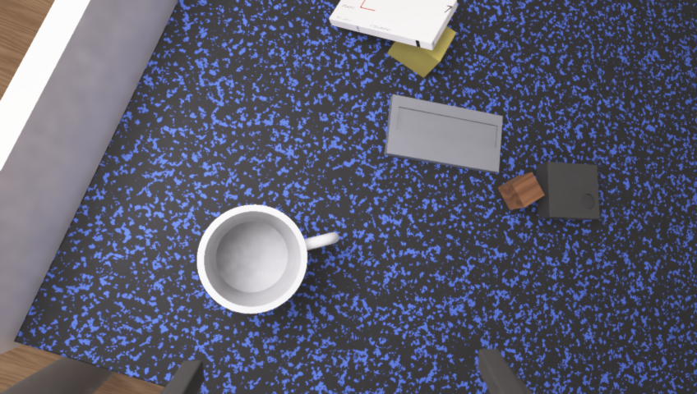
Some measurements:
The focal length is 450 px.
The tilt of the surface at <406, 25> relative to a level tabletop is 33 deg.
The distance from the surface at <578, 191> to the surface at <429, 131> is 20 centimeters.
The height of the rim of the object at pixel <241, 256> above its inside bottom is 11 centimeters.
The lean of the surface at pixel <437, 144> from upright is 90 deg.
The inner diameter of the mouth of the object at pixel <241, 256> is 8 centimeters.
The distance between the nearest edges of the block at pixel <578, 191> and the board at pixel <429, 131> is 6 centimeters.
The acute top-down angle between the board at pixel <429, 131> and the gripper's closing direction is 9 deg.
